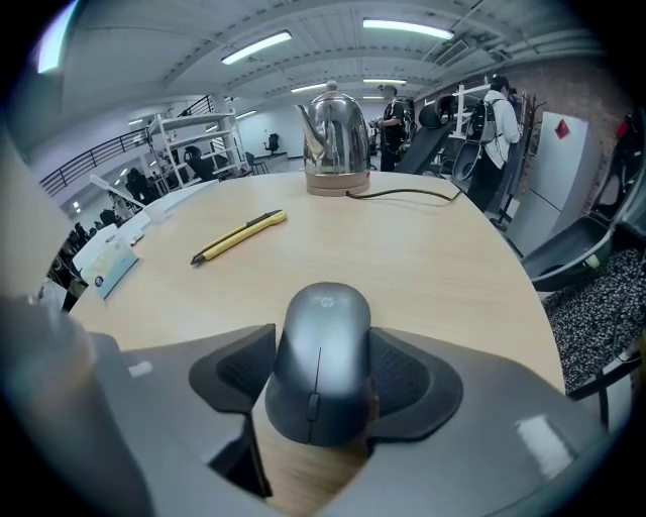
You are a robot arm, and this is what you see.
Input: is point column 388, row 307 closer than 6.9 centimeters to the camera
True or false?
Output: false
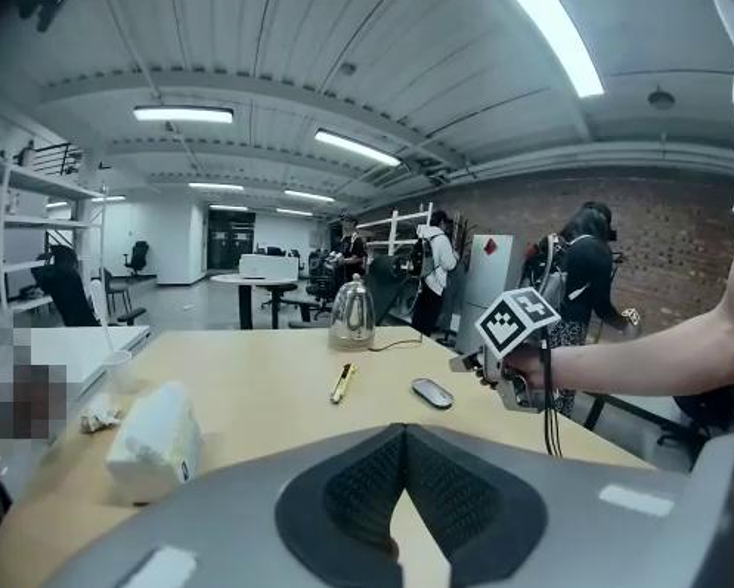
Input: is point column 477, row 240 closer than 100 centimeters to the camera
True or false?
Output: false
